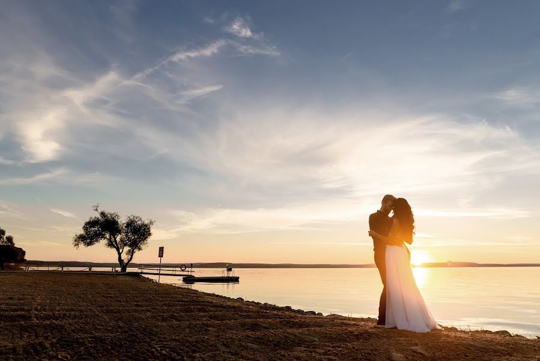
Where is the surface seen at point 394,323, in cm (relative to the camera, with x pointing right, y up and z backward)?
(304, -348, -917)

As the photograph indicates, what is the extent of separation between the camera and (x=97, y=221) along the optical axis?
59750 millimetres

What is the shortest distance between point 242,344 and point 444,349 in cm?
380

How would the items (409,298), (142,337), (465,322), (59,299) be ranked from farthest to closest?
(465,322) > (59,299) > (409,298) > (142,337)

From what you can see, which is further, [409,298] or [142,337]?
[409,298]

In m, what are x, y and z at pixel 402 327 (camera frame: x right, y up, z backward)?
(3.15, -3.50, -9.00)

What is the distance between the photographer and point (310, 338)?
7.84 m

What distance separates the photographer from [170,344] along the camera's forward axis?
703 centimetres

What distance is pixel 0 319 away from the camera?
982 centimetres

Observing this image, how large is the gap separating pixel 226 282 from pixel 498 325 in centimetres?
4748

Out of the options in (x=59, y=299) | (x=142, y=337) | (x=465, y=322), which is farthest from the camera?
(x=465, y=322)

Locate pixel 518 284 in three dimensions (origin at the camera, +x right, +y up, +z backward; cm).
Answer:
(4423, -1858, -6731)

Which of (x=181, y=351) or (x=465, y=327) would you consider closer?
(x=181, y=351)

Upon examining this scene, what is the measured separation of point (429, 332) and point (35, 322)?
955 centimetres

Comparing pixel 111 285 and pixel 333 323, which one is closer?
pixel 333 323

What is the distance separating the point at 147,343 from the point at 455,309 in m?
30.5

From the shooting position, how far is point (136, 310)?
11820 mm

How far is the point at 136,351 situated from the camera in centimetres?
658

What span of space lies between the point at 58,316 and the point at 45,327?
6.06ft

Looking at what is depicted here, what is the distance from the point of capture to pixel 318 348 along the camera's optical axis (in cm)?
704

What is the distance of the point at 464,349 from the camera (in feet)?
23.5

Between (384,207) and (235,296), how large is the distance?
2846cm

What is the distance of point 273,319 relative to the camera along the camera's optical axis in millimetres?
10312
